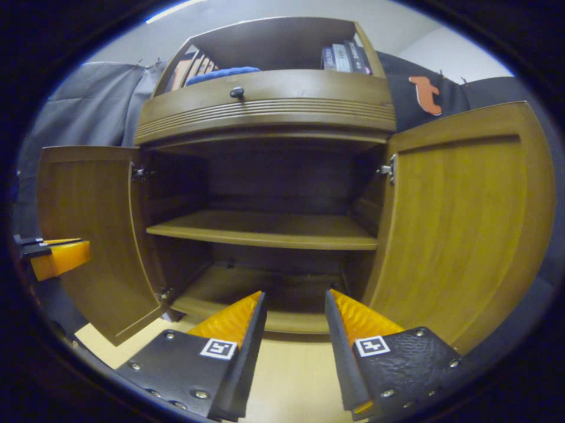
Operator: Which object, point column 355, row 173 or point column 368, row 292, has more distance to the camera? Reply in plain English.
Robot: Point column 355, row 173, by depth.
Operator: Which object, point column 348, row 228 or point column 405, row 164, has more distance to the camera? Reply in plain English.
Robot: Point column 348, row 228, by depth.
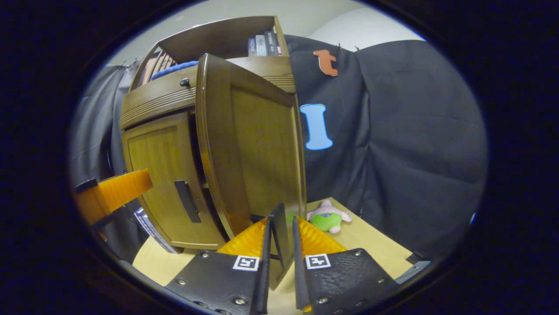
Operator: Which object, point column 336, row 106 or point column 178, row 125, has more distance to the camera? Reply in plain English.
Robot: Point column 336, row 106, by depth.
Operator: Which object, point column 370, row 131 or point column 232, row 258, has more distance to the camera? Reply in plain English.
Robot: Point column 370, row 131, by depth.
